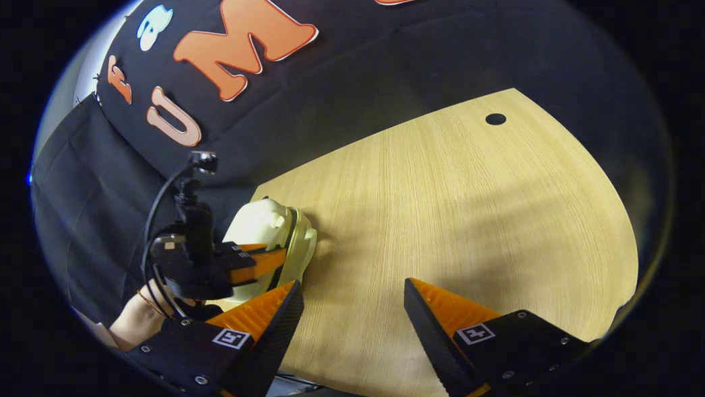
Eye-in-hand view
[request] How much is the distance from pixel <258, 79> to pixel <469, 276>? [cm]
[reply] 67.6
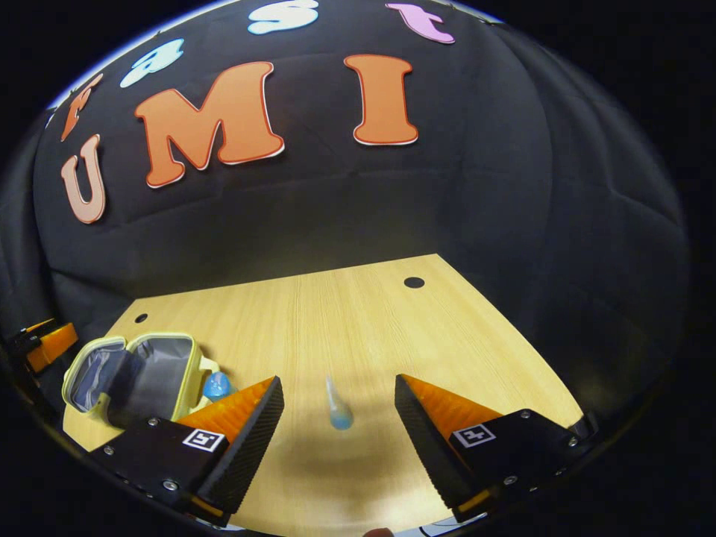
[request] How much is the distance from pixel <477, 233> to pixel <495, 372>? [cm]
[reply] 48.4
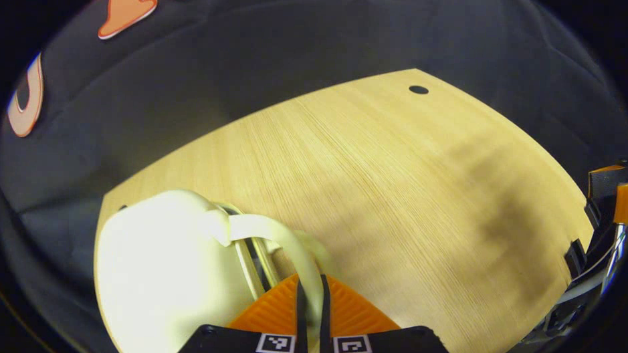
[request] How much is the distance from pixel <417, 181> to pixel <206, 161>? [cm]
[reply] 43.7
